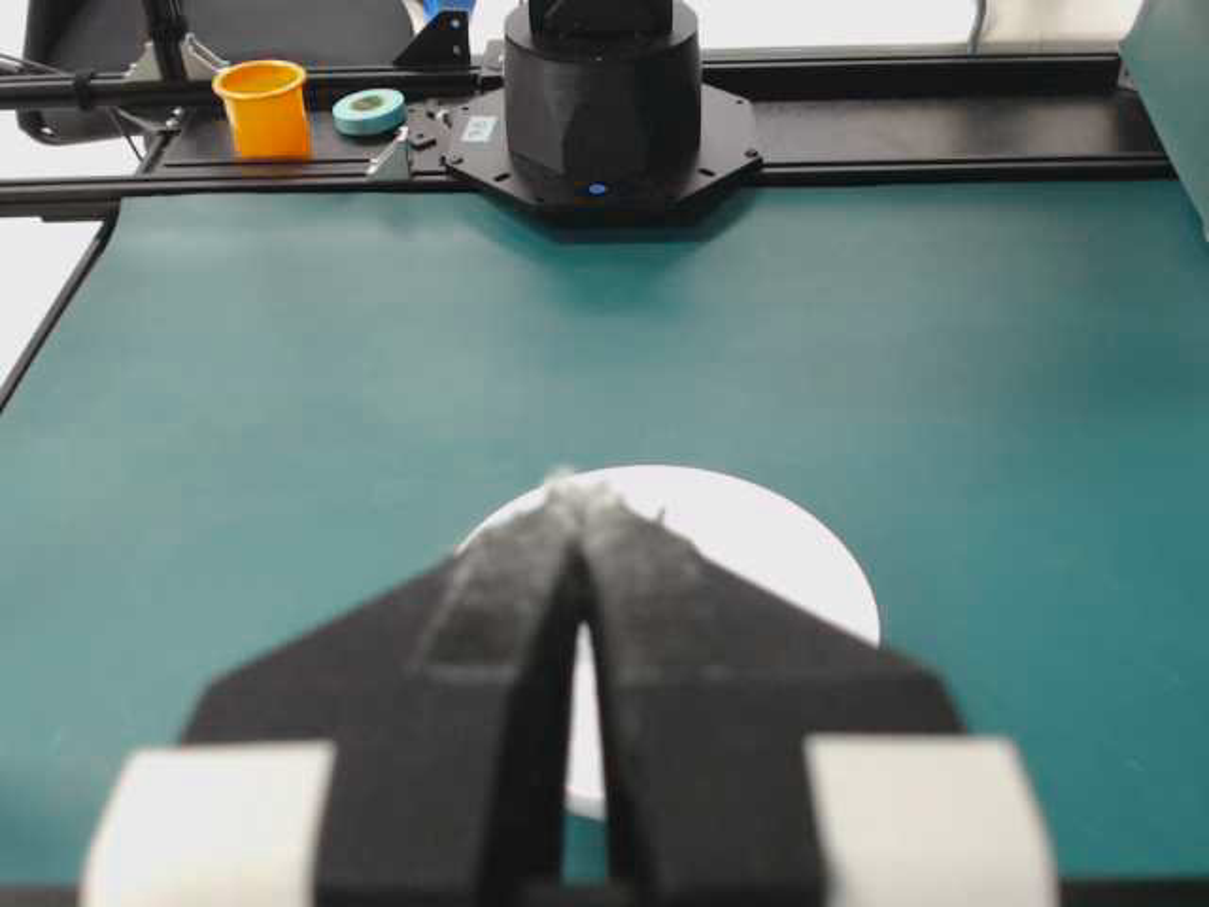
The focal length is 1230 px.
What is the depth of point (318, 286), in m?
0.720
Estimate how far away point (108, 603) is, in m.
0.521
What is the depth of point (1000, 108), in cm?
89.3
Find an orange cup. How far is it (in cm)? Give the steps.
Pixel: (265, 106)
Edges: (225, 115), (306, 109)
Size in the image = sqrt((306 - 225)^2 + (115 - 109)^2) = 81 px
Physical size ≈ 5.4 cm
Depth = focal length * physical size / size in the image = 1230 * 5.4 / 81 = 82.0 cm
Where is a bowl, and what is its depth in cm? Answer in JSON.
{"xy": [792, 548], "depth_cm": 45.9}
